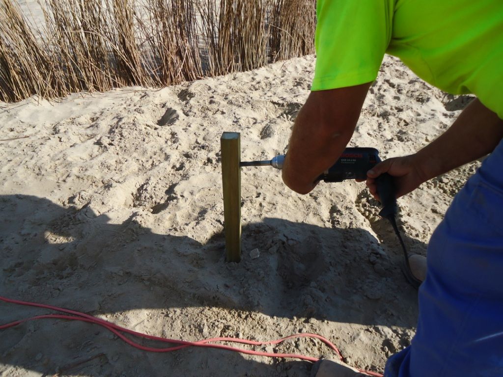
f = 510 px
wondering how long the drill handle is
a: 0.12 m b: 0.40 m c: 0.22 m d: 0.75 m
a: 0.12 m
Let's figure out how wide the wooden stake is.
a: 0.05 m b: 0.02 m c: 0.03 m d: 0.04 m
a: 0.05 m
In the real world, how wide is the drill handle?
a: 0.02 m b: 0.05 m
b: 0.05 m
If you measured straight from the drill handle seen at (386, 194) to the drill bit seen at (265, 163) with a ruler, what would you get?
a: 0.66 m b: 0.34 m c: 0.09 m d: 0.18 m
b: 0.34 m
